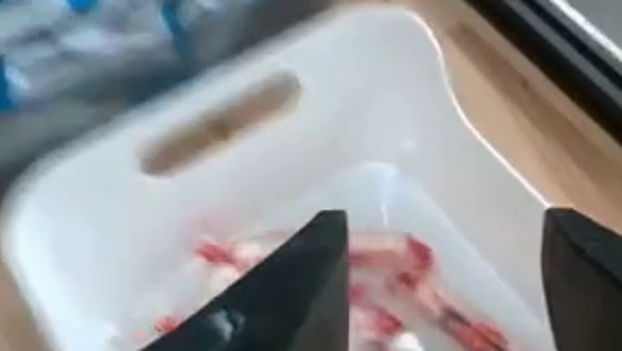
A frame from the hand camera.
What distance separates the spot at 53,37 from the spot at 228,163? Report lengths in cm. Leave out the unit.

11.3

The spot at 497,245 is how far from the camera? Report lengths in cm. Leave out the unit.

24.4

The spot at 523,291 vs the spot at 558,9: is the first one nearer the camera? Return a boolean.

true

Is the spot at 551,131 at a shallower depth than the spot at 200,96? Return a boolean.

false

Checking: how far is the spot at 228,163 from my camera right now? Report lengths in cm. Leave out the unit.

24.3

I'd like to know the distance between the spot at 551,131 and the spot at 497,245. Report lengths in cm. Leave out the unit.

7.6

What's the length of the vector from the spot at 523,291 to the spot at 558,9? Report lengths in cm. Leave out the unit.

14.2

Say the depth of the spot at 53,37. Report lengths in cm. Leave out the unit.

30.4

